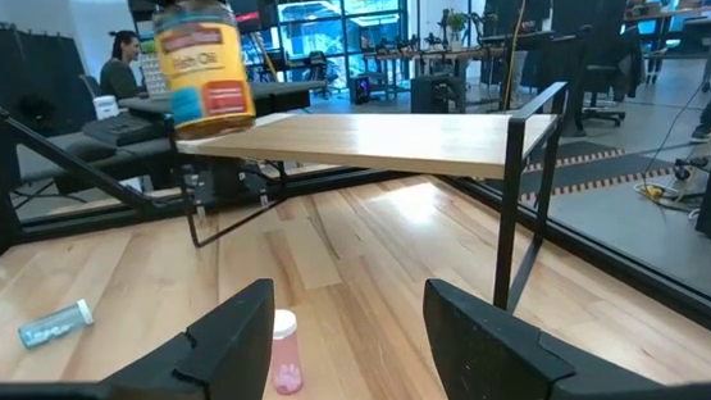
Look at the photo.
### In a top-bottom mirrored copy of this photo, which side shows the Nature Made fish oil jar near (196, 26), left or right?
left

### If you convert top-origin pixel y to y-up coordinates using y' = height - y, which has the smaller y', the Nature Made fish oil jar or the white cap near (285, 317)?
the white cap

